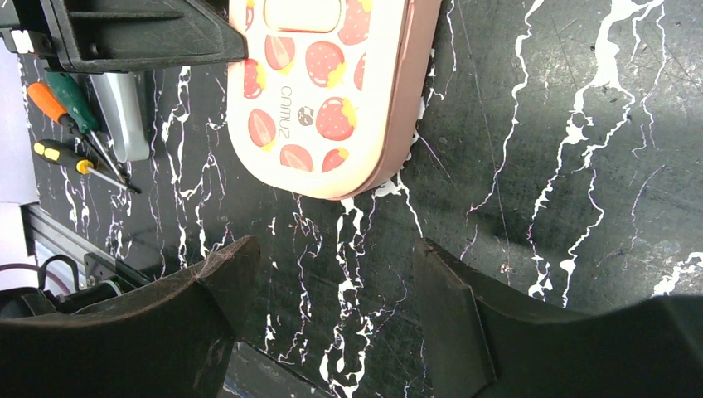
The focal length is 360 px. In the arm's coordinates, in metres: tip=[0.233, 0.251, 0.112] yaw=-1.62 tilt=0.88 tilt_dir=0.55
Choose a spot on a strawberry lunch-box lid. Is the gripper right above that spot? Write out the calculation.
Strawberry lunch-box lid: pixel (306, 112)
Going straight down, the gripper lands at: (422, 206)
Gap right in the image ≈ -0.042 m
Gap up in the image ≈ 0.057 m
Image right, in the arm's axes = (cos(yaw), sin(yaw)) = (cos(-1.62), sin(-1.62)) = (-0.049, -0.999)
Image up, in the arm's axes = (-sin(yaw), cos(yaw)) = (0.999, -0.049)
Move = gap right * image right + gap up * image up = -0.042 * (-0.049, -0.999) + 0.057 * (0.999, -0.049) = (0.059, 0.039) m
Goal = tip + move = (0.233, 0.251) + (0.059, 0.039) = (0.292, 0.290) m
Distance to move = sqrt(0.059^2 + 0.039^2) = 0.071 m
Lined up (within 0.02 m)? 0.071 >= 0.02, so no
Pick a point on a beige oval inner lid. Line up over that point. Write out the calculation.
Beige oval inner lid: pixel (293, 21)
Going straight down, the gripper lands at: (422, 206)
Gap right in the image ≈ -0.044 m
Gap up in the image ≈ 0.101 m
Image right, in the arm's axes = (cos(yaw), sin(yaw)) = (cos(-1.62), sin(-1.62)) = (-0.049, -0.999)
Image up, in the arm's axes = (-sin(yaw), cos(yaw)) = (0.999, -0.049)
Move = gap right * image right + gap up * image up = -0.044 * (-0.049, -0.999) + 0.101 * (0.999, -0.049) = (0.103, 0.039) m
Goal = tip + move = (0.233, 0.251) + (0.103, 0.039) = (0.336, 0.290) m
Distance to move = sqrt(0.103^2 + 0.039^2) = 0.110 m
Lined up before moving (within 0.02 m)? 0.110 >= 0.02, so no
